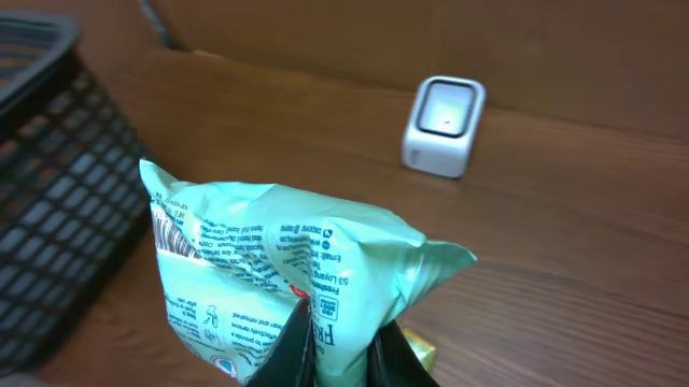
From the lens, point column 489, row 263 is about 44 centimeters away.
In this image, point column 643, row 20 is behind point column 276, row 361 by roughly 34 centimeters.
Behind point column 633, row 295, at a greater camera distance, sits point column 72, row 362, by 8 centimeters.
The vector from point column 489, row 263 to point column 643, row 20 has a length of 33 centimeters.
Of point column 609, row 255 and point column 614, row 358, the one nearer the lens is point column 614, row 358.
In the real scene, point column 609, row 255 and point column 633, row 295 are separated by 5 centimeters, point to point.
